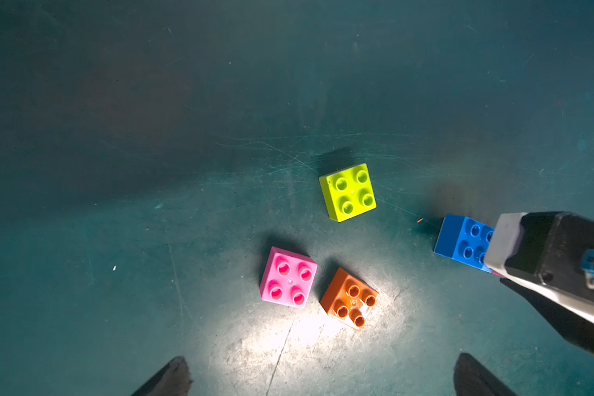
How far do I shift left or right to line up with the lego at (291, 269)? Roughly 2.2 cm to the left for the lego at (291, 269).
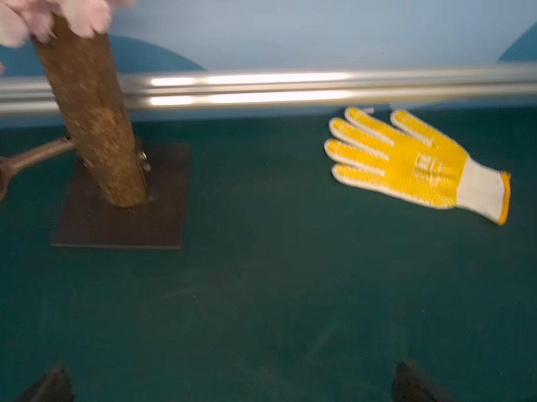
How far do I shift left or right to line up with the yellow-dotted white knit work glove at (408, 161)? Roughly 21.8 cm to the right for the yellow-dotted white knit work glove at (408, 161).
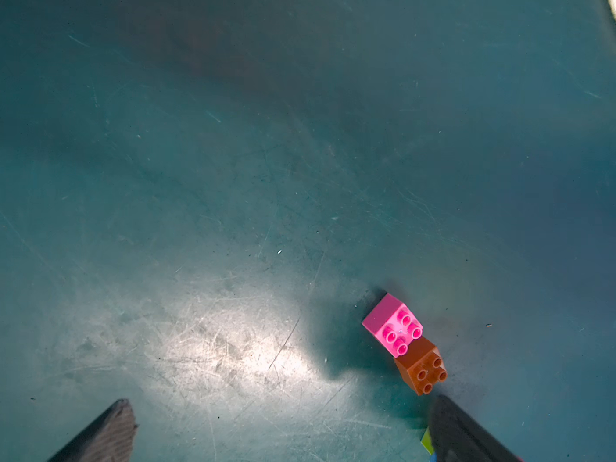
How far do I shift left or right to line up with the orange lego brick at (419, 363)? Roughly 10.9 cm to the right for the orange lego brick at (419, 363).
